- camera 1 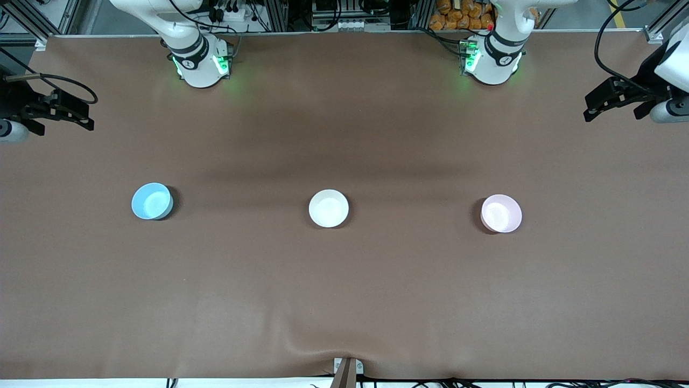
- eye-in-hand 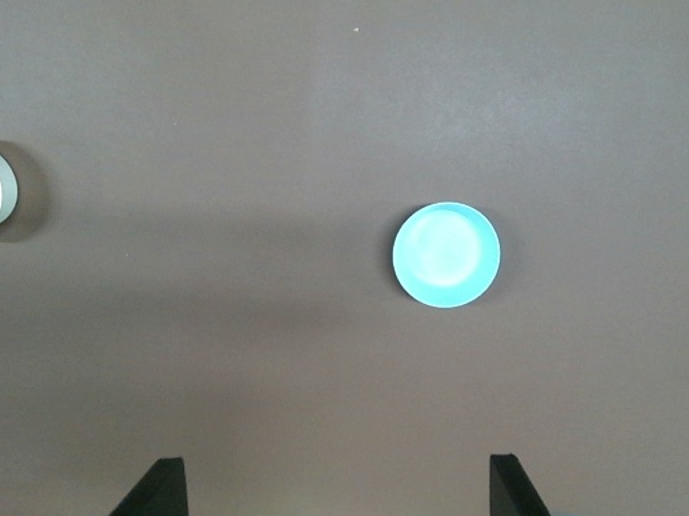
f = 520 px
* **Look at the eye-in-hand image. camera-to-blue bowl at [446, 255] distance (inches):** 24
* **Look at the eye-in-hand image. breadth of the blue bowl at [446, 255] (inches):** 5
